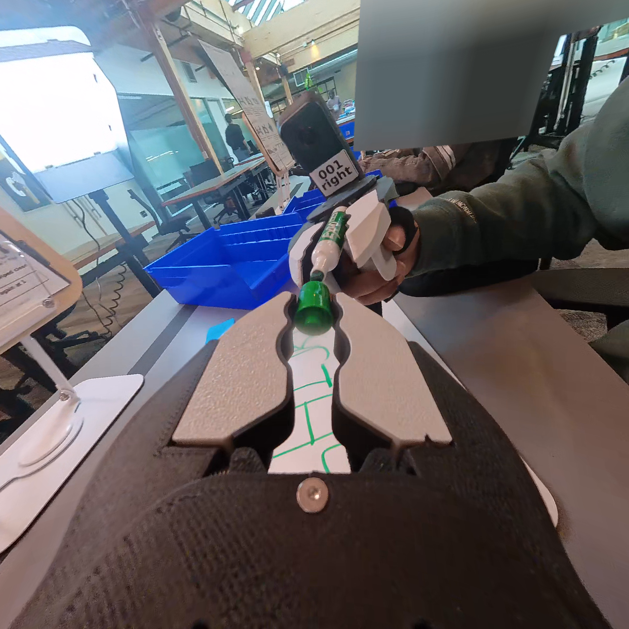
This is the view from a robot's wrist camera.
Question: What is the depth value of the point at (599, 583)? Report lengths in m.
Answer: About 0.140 m.

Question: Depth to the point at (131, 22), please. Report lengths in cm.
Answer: It's 392.3 cm away.

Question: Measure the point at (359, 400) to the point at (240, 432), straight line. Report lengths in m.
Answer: Just about 0.032 m.

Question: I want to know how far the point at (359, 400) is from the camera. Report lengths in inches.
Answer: I'd estimate 2.9 in.

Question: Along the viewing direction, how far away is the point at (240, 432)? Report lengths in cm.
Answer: About 6.5 cm.

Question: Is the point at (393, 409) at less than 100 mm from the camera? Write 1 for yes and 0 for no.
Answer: 1

